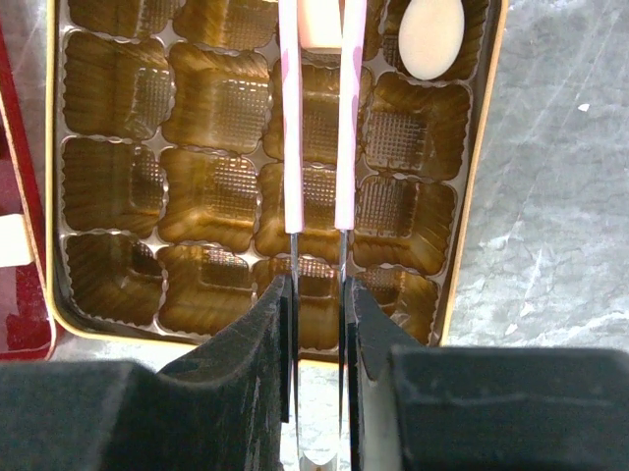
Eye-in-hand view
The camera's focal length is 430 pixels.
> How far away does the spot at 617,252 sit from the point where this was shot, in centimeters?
~23 centimeters.
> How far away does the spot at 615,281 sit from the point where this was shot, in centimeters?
~23 centimeters.
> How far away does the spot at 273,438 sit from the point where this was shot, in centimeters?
~10 centimeters.
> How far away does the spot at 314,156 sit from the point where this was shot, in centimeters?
~22 centimeters.
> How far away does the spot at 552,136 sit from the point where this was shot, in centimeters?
~22 centimeters.
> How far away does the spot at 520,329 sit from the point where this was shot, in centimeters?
~24 centimeters.
